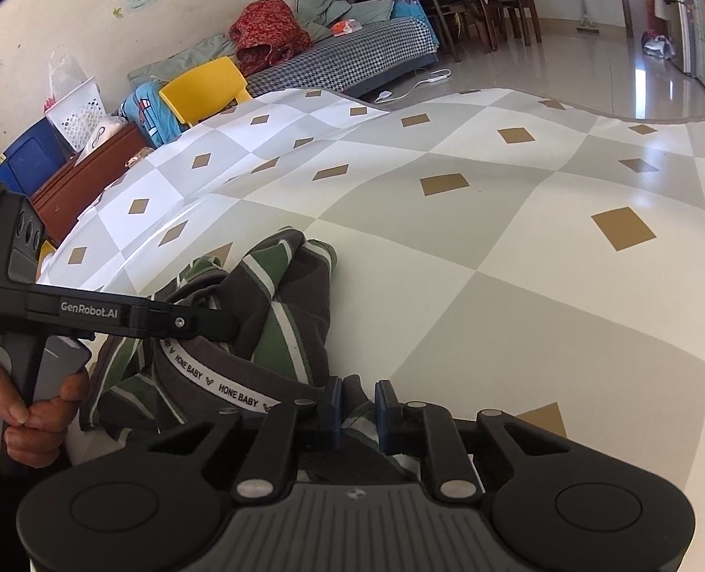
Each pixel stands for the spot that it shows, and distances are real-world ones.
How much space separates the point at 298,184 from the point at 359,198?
0.126 metres

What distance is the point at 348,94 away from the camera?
140.7cm

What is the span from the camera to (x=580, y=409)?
0.450 feet

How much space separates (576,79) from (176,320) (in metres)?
2.063

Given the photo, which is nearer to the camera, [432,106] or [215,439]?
[215,439]

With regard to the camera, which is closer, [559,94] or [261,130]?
[261,130]

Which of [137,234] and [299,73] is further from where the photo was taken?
[299,73]

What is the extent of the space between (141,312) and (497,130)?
0.474 m

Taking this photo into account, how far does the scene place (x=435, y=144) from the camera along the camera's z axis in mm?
434

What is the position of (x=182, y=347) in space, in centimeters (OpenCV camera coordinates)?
(-8.8, 3.1, 16.3)

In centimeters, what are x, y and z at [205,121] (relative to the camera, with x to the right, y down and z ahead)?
(-43.0, -48.8, 86.9)

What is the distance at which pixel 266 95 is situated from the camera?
95.2 centimetres

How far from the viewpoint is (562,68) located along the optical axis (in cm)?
147.7

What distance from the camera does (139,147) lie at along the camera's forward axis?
902 mm

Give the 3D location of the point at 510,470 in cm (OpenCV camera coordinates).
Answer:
(3.3, 3.8, 5.9)

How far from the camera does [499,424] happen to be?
0.080 m

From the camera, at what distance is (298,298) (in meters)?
0.191

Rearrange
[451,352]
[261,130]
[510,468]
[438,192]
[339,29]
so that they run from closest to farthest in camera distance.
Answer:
[510,468] < [451,352] < [438,192] < [261,130] < [339,29]

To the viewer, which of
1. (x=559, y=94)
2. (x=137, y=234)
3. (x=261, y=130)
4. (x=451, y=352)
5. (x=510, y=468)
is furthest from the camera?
(x=559, y=94)

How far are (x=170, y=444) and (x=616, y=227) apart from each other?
292 mm

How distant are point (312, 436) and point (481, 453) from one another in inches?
1.82

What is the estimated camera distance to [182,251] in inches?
16.53

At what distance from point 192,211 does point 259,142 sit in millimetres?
354
